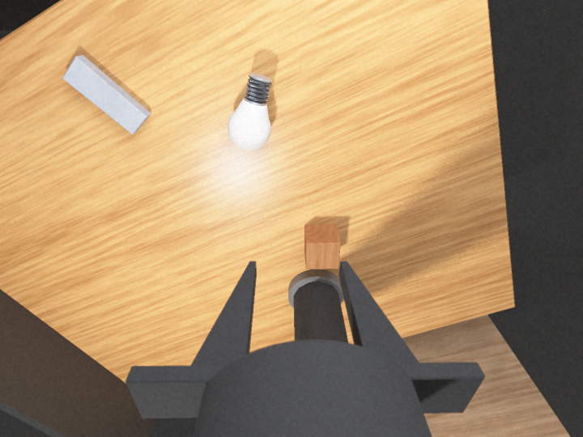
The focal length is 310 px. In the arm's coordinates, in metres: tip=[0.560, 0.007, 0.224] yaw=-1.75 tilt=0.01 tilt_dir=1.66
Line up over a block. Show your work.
Block: pixel (105, 94)
Where the gripper would land: (291, 127)
Offset right in the picture: about -0.201 m
Offset up in the picture: about 0.037 m
Picture right, in the arm's axes = (cos(yaw), sin(yaw)) = (cos(-1.75), sin(-1.75)) = (-0.178, -0.984)
Picture up, in the arm's axes = (-sin(yaw), cos(yaw)) = (0.984, -0.178)
Move = offset right * picture right + offset up * picture up = -0.201 * (-0.178, -0.984) + 0.037 * (0.984, -0.178) = (0.072, 0.191) m
Target = tip + move = (0.560, 0.007) + (0.072, 0.191) = (0.632, 0.198) m
Length of the move = sqrt(0.072^2 + 0.191^2) = 0.204 m
Lined up before moving (within 0.02 m)? 0.204 >= 0.02, so no
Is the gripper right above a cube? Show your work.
Cube: pixel (321, 246)
Where the gripper would land: (291, 127)
Offset right in the picture: about 0.043 m
Offset up in the picture: about -0.143 m
Picture right, in the arm's axes = (cos(yaw), sin(yaw)) = (cos(-1.75), sin(-1.75)) = (-0.178, -0.984)
Picture up, in the arm's axes = (-sin(yaw), cos(yaw)) = (0.984, -0.178)
Move = offset right * picture right + offset up * picture up = 0.043 * (-0.178, -0.984) + (-0.143) * (0.984, -0.178) = (-0.148, -0.017) m
Target = tip + move = (0.560, 0.007) + (-0.148, -0.017) = (0.412, -0.010) m
Length of the move = sqrt((-0.148)^2 + (-0.017)^2) = 0.149 m
Lined up (within 0.02 m)? 0.149 >= 0.02, so no
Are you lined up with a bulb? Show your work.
Bulb: pixel (252, 115)
Where the gripper would land: (291, 127)
Offset right in the picture: about -0.042 m
Offset up in the picture: about 0.024 m
Picture right, in the arm's axes = (cos(yaw), sin(yaw)) = (cos(-1.75), sin(-1.75)) = (-0.178, -0.984)
Picture up, in the arm's axes = (-sin(yaw), cos(yaw)) = (0.984, -0.178)
Move = offset right * picture right + offset up * picture up = -0.042 * (-0.178, -0.984) + 0.024 * (0.984, -0.178) = (0.031, 0.037) m
Target = tip + move = (0.560, 0.007) + (0.031, 0.037) = (0.591, 0.044) m
Length of the move = sqrt(0.031^2 + 0.037^2) = 0.048 m
Lined up (within 0.02 m)? 0.048 >= 0.02, so no
